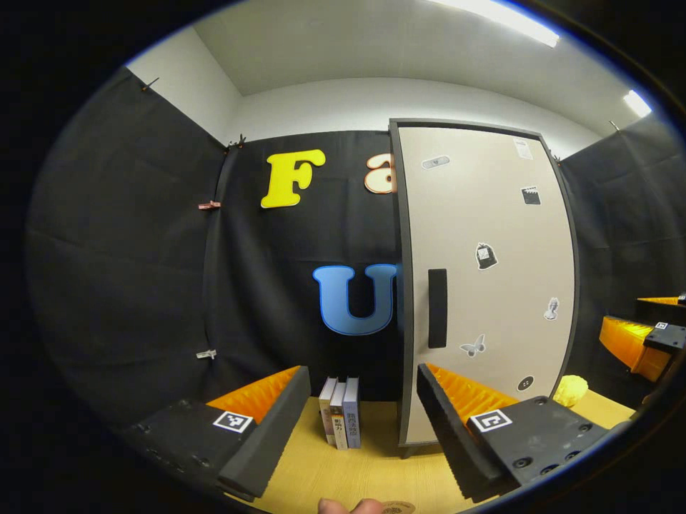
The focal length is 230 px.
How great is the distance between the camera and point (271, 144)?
101.3 cm

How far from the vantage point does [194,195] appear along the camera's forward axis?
32.26 inches

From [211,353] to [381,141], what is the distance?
1.37m

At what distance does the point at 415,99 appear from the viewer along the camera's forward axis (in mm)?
1002

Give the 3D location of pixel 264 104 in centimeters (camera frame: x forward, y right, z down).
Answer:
(112.2, -54.7, -112.0)

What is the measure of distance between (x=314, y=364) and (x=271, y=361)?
0.667 ft

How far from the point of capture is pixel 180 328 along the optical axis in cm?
69.2

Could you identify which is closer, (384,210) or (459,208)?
(459,208)

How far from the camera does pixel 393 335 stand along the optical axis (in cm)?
86.3

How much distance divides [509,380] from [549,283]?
9.41 inches

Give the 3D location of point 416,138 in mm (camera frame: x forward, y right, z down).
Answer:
(407, 147, -285)

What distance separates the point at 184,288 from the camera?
0.76m

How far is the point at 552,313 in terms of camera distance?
0.30m

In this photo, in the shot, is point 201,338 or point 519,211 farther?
point 201,338

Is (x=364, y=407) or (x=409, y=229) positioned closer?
(x=409, y=229)

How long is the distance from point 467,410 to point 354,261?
2.773 ft

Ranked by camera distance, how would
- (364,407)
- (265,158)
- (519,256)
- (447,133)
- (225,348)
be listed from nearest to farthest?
(519,256)
(447,133)
(364,407)
(225,348)
(265,158)

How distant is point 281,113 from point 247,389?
148.3 centimetres

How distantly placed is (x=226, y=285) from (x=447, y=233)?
2.968ft

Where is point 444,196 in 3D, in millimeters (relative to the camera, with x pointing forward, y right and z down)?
(379, 182, -127)

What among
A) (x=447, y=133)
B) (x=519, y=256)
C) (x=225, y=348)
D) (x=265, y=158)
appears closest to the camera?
(x=519, y=256)

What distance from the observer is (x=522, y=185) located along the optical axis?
34.3 centimetres

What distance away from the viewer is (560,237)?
1.030ft
